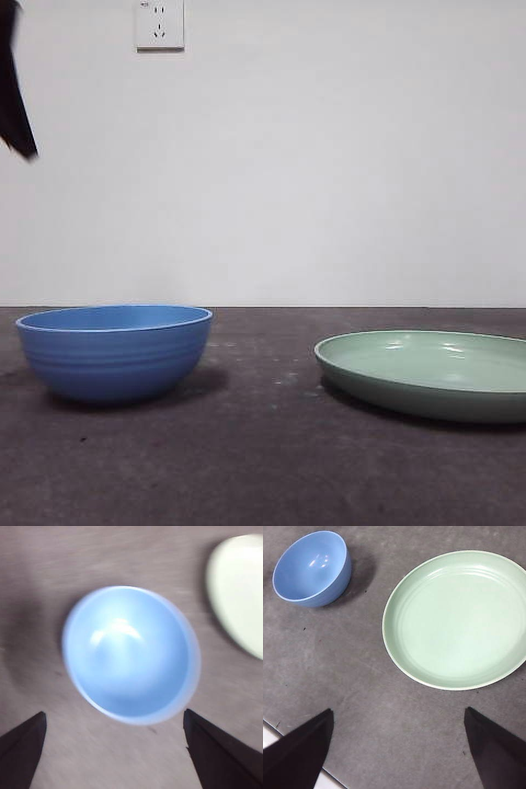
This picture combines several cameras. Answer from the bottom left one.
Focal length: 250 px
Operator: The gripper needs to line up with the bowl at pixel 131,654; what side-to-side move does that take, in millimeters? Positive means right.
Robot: +18
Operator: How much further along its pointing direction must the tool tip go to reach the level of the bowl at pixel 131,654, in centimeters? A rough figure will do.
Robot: 17
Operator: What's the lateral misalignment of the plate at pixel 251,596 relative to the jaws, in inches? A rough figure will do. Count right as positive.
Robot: +8
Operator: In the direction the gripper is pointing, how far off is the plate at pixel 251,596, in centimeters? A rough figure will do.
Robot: 27
